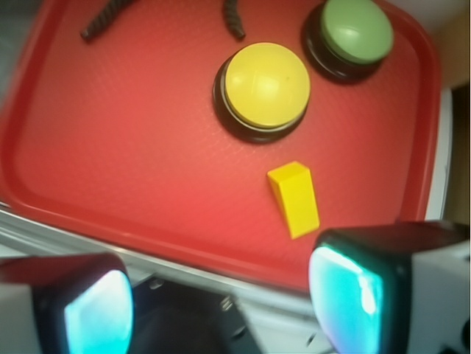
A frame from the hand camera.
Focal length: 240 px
I'd like to know the width of the yellow button near 267,82.
About 3in

Report the depth value at the yellow button near 267,82.
About 8in

